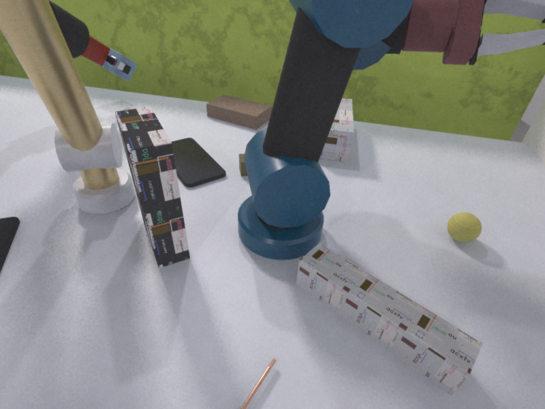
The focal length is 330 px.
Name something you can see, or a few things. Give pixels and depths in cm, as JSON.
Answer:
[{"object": "ball", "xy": [464, 227], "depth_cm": 45.4}, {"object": "phone", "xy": [195, 163], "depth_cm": 59.9}, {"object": "box", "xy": [239, 111], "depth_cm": 73.5}]

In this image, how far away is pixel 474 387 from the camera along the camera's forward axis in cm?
31.9

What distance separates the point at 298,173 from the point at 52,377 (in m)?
0.310

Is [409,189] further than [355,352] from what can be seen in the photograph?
Yes

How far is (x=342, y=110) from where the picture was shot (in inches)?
26.97

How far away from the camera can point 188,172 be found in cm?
57.6

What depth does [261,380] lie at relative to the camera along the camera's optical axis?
30.7 cm

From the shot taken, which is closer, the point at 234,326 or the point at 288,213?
the point at 234,326

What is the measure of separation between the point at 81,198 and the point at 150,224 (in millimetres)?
172

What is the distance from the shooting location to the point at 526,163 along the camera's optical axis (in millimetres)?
669

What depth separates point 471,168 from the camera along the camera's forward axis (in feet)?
2.121

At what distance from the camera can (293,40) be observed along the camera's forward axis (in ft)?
1.045

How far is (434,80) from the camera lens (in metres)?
0.801

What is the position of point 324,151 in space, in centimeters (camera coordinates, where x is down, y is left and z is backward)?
(-10.1, -10.0, -63.6)

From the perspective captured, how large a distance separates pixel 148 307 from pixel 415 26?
0.441 metres

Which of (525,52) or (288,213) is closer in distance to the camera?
(288,213)

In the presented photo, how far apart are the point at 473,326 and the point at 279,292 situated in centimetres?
22.0

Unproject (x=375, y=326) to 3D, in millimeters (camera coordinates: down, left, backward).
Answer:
(126, -106, -341)
